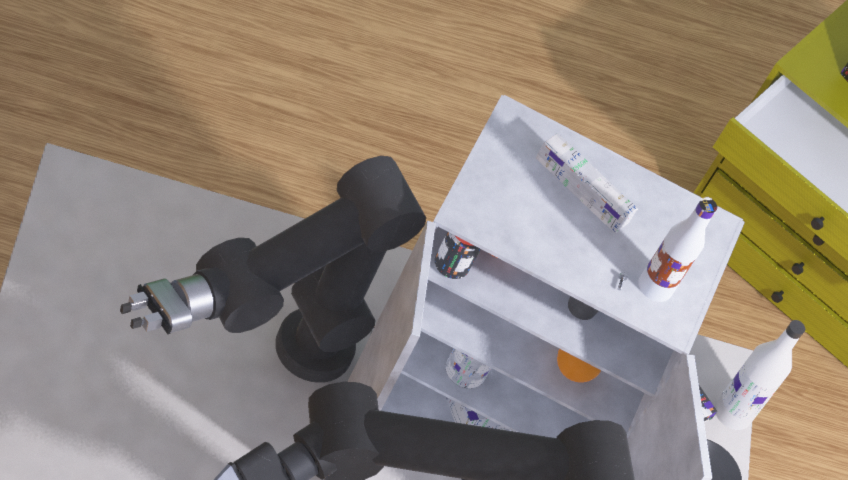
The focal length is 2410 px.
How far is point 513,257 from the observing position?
12.747 ft

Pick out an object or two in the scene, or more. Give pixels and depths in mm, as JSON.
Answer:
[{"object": "bottle", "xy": [758, 379], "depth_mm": 4382}]

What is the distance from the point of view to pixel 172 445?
13.613 feet

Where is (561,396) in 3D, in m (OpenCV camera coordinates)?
(0.233, 0.265, 4.093)

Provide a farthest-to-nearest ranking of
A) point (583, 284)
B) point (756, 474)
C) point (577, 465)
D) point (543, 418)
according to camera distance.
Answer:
point (756, 474) → point (543, 418) → point (583, 284) → point (577, 465)

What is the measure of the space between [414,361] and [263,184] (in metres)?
1.270

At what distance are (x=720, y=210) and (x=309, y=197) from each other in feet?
5.043

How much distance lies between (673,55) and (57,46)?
5.055ft

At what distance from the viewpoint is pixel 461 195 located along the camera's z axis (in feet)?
12.886

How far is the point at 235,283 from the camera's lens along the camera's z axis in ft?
12.991

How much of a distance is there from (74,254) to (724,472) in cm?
125.0

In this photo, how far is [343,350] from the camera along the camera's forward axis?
4320mm

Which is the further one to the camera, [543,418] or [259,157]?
[259,157]

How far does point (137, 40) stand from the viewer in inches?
217.43

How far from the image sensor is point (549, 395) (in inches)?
160.94

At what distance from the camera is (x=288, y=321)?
4322 millimetres

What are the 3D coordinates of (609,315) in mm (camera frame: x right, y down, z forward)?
(298, 121, 3882)

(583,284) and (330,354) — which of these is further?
(330,354)
